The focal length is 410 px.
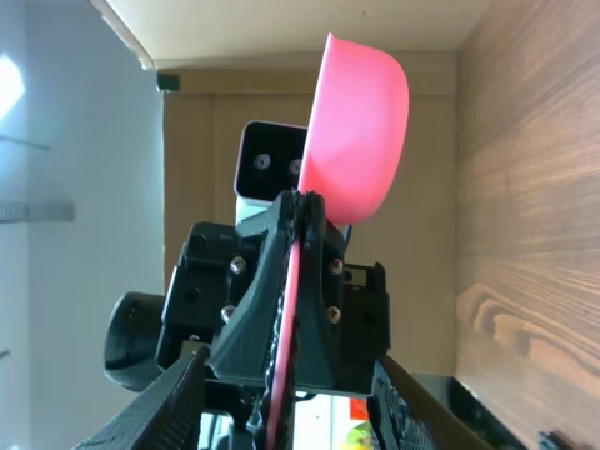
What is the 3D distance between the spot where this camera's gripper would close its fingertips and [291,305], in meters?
0.024

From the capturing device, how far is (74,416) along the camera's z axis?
231.2 centimetres

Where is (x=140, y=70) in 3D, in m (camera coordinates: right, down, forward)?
(-0.905, -0.876, 2.262)

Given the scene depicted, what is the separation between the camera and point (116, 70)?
2.260 metres

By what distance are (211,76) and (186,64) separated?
73 mm

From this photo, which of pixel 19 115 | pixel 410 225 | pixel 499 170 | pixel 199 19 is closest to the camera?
pixel 499 170

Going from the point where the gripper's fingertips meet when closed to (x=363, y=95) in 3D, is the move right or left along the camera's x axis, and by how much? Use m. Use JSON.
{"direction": "right", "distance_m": 0.024}

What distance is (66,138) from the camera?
7.450ft

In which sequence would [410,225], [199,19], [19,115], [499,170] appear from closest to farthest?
[499,170]
[199,19]
[410,225]
[19,115]

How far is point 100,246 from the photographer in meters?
2.288

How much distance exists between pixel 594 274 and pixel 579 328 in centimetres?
7.9

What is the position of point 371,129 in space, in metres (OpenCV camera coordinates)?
(0.023, -0.031, 0.132)

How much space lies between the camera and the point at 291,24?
33.71 inches

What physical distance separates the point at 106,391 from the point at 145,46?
2079 mm

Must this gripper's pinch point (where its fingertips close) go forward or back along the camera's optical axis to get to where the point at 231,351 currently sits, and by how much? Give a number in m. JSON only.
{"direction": "forward", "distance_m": 0.045}

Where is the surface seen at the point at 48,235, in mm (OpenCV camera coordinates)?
(-1455, 62, 2285)

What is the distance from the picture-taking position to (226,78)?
1010mm

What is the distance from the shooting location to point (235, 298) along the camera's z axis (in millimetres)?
169

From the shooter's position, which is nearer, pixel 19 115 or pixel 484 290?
pixel 484 290

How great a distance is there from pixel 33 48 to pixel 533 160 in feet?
8.679

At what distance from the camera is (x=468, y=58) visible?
0.920 metres

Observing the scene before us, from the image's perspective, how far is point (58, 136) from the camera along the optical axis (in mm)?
2270

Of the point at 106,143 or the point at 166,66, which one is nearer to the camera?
the point at 166,66

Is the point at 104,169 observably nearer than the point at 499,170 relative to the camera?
No

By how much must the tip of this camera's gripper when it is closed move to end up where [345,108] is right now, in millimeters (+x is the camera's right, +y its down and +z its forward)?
(18, -73, 38)

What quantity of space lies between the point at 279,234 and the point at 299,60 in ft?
3.191

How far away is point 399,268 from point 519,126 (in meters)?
0.422
